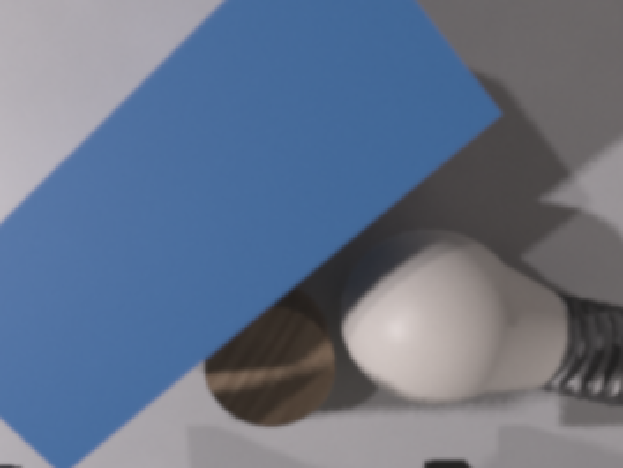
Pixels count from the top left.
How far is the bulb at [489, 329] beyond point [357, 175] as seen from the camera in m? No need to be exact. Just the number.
0.03
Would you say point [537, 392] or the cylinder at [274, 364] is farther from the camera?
point [537, 392]
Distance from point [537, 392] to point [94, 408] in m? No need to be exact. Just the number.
0.13
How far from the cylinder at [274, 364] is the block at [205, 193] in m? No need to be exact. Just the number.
0.06
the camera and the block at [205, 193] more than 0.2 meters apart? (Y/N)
N
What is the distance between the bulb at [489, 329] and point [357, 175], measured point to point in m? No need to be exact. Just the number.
0.05
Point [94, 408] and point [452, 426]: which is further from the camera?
point [452, 426]
